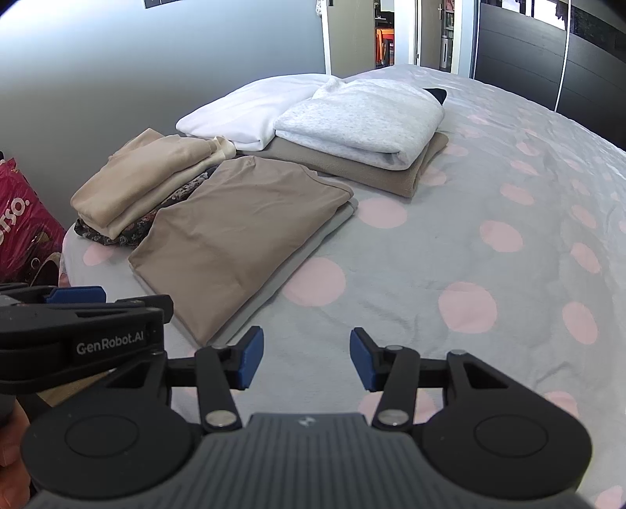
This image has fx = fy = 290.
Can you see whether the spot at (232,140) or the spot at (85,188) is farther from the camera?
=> the spot at (232,140)
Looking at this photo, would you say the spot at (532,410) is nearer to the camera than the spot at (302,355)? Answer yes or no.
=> yes
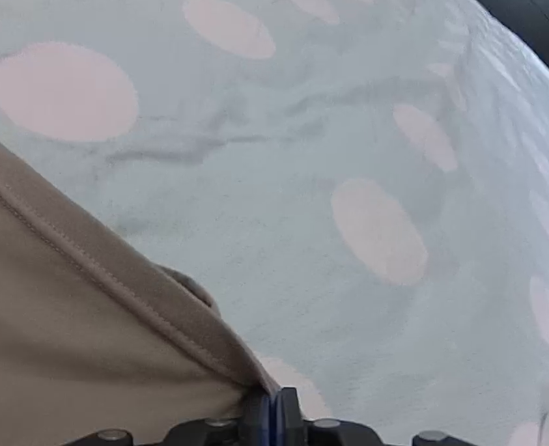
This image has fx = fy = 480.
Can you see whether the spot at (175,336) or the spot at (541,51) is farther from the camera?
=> the spot at (541,51)
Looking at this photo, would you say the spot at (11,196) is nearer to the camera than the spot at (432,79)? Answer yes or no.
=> yes
